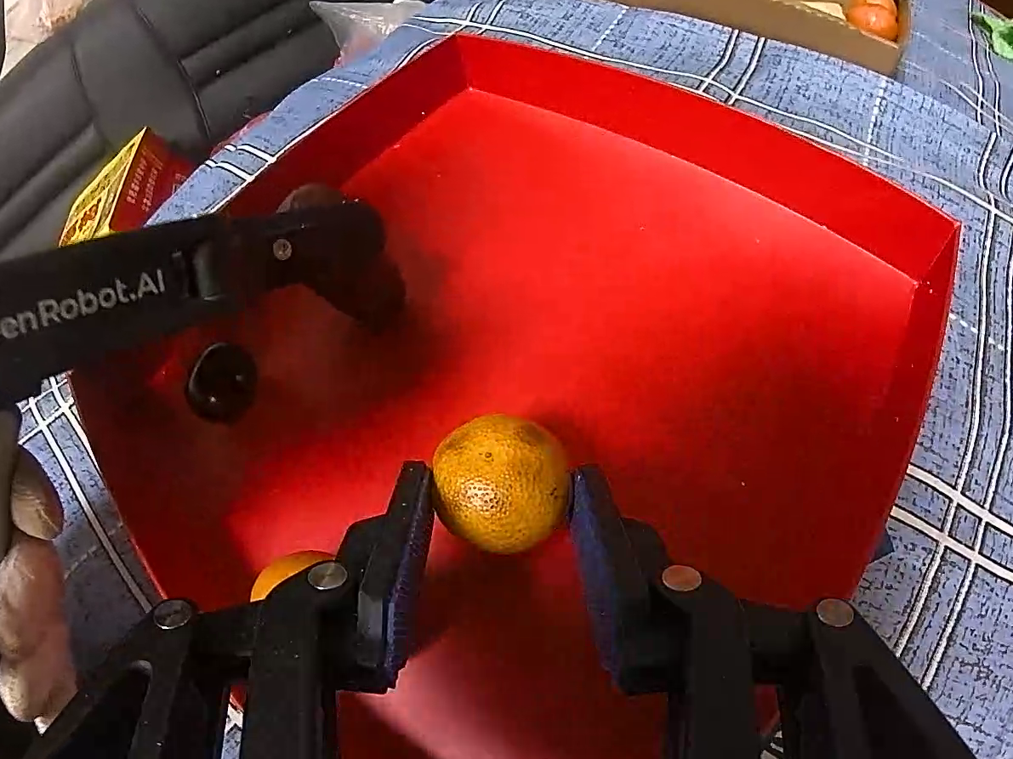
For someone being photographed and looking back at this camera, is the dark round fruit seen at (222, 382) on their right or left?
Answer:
Right
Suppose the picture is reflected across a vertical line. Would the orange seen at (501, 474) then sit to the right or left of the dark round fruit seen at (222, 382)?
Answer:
Left
